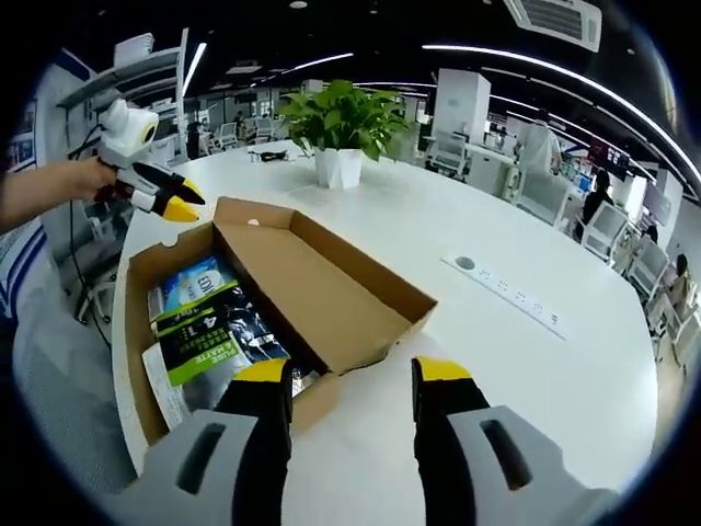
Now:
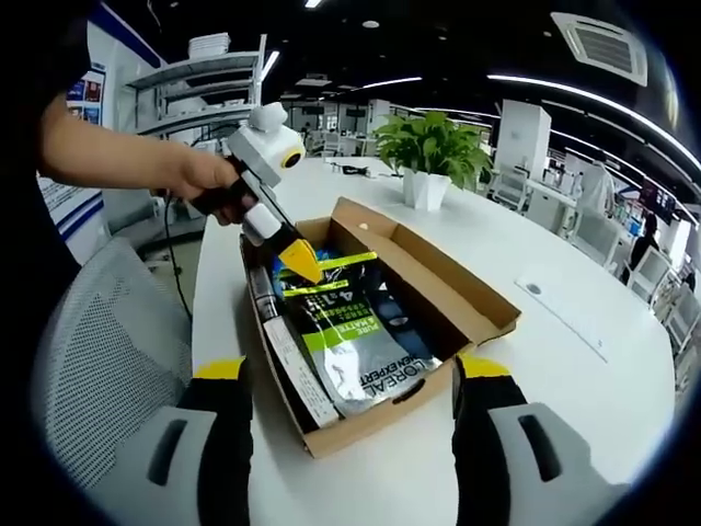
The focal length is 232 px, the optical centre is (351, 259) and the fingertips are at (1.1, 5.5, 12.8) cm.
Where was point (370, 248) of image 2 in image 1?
[242, 257]
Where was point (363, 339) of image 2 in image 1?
[217, 367]
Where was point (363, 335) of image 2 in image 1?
[218, 363]
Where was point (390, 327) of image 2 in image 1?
[249, 349]
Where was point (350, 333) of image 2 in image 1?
[206, 363]
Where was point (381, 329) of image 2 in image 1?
[238, 353]
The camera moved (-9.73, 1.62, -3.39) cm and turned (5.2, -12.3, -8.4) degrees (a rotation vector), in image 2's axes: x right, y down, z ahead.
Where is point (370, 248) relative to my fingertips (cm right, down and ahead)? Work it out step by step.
In image 1: (242, 257)
Lens distortion: too large to triangulate
Depth by eye: about 30.0 cm
Right of the camera = (x - centre x) * depth / focal length = (370 - 351) * 30.0 / 232 = 2.5 cm
Down from the camera = (y - centre y) * depth / focal length = (248 - 259) * 30.0 / 232 = -1.4 cm
Offset = (right, down, depth) - fingertips = (2.5, -1.4, 30.0) - (1.1, 5.5, 12.8) = (1.4, -6.9, 17.2) cm
Between the fingers? no
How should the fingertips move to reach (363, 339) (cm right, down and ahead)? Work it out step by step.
In image 1: (217, 367)
Lens distortion: too large to triangulate
Depth by eye: about 20.5 cm
Right of the camera: about 1.0 cm
Down from the camera: about 7.3 cm
Offset = (right, down, depth) - fingertips = (1.0, 7.3, 20.5) - (1.1, 5.5, 12.8) = (-0.1, 1.8, 7.7) cm
Between the fingers? no
